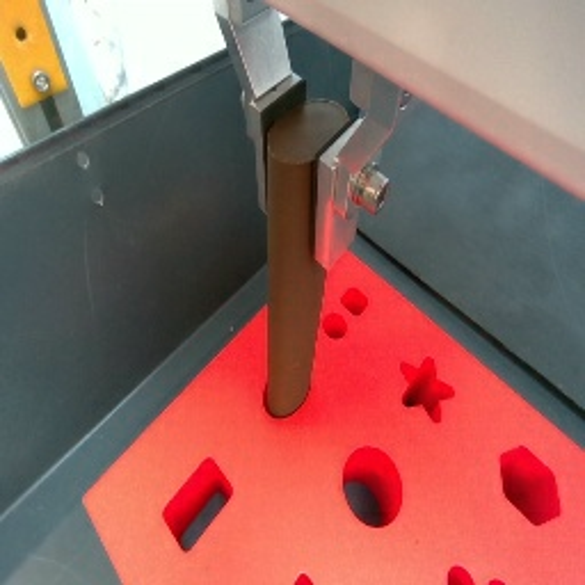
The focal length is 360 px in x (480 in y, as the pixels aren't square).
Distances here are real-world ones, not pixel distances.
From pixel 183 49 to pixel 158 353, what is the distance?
0.645 ft

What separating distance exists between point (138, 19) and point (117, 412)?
22.7 centimetres

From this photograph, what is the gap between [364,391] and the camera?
0.240 m

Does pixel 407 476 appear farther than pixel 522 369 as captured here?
No

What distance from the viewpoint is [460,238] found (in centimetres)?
33.4

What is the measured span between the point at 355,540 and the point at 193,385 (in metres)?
0.122

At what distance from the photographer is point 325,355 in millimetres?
252

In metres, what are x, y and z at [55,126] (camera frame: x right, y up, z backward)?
(-0.162, 0.087, -0.248)

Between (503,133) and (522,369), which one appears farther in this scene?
(522,369)

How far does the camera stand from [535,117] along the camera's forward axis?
6.3 centimetres

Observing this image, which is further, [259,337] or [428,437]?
[259,337]

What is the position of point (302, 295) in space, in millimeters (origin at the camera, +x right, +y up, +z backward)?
(7, -1, -153)

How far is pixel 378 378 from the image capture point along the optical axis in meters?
0.245

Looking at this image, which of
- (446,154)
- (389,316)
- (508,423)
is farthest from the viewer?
(446,154)

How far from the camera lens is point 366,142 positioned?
0.366 ft

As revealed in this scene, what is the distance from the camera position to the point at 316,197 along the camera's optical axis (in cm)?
12.2

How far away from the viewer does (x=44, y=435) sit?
9.65 inches

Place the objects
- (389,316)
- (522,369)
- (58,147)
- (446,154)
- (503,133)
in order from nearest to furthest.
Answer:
(503,133) → (58,147) → (389,316) → (522,369) → (446,154)

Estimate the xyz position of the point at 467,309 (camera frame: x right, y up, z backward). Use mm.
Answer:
(169, -12, -331)

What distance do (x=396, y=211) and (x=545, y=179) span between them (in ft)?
0.411

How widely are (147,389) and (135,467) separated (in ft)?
0.276

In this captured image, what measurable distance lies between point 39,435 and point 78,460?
3.0 cm

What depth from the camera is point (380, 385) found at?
0.243 m
